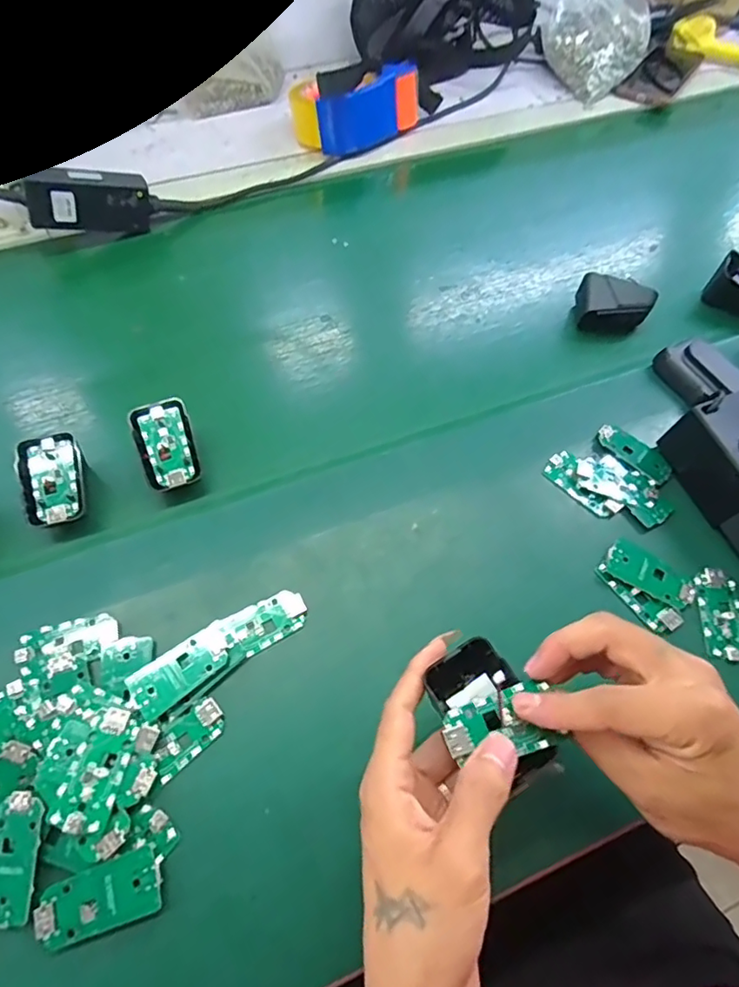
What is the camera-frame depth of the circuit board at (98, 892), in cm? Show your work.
Edges: (32, 925), (161, 874)
Actual span parallel to the image plane ≈ 7.5 cm
Span in the image = √((161 − 32)² + (925 − 874)²) = 139 px
Focal length ≈ 540 px
Depth = focal length × actual span / span in the image = 540 × 7.5 / 139 = 29.1 cm
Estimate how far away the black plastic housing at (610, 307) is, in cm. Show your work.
Edges: (574, 298), (658, 298)
Actual span parallel to the image plane ≈ 7.9 cm
Span in the image = 658 − 574 = 84 px
Depth = focal length × actual span / span in the image = 540 × 7.9 / 84 = 50.8 cm
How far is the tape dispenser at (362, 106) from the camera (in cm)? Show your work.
Edges: (292, 125), (418, 101)
Actual span parallel to the image plane ≈ 15.8 cm
Span in the image = √((418 − 292)² + (125 − 101)²) = 128 px
Depth = focal length × actual span / span in the image = 540 × 15.8 / 128 = 66.7 cm
